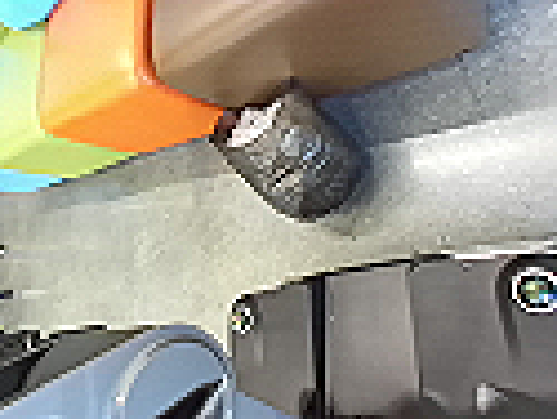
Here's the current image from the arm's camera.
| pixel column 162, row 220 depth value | 159 cm |
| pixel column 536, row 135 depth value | 75 cm |
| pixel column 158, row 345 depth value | 29 cm |
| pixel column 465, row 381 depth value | 53 cm |
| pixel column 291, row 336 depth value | 75 cm |
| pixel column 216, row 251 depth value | 135 cm |
